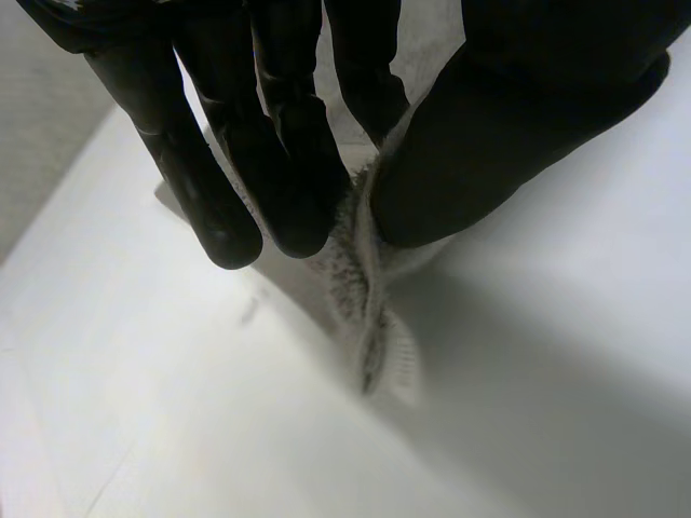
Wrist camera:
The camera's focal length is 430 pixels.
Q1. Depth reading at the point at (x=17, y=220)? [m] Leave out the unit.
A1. 0.636

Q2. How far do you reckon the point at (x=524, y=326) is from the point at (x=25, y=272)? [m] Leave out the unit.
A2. 0.626

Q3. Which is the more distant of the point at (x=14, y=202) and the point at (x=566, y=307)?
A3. point at (x=14, y=202)

